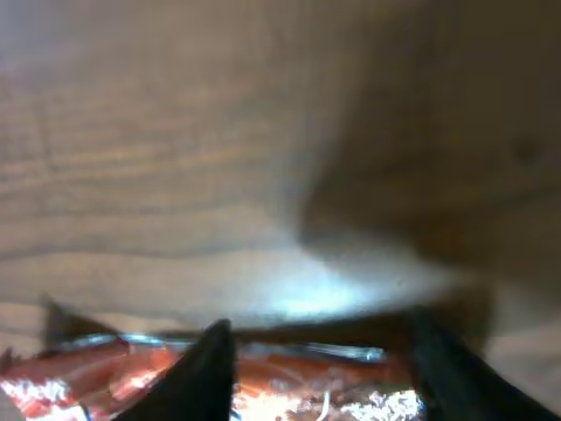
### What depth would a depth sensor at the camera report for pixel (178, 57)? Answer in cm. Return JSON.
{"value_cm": 12.7}

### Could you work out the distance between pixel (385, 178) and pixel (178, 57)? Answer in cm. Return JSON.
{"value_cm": 7.8}

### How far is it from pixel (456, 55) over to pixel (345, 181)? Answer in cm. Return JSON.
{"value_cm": 4.7}

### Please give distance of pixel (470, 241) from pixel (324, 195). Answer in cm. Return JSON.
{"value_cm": 4.5}

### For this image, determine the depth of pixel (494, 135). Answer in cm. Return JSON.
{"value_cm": 9.9}

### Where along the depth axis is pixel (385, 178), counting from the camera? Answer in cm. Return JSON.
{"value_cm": 11.1}

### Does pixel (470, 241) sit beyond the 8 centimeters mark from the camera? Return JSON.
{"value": true}

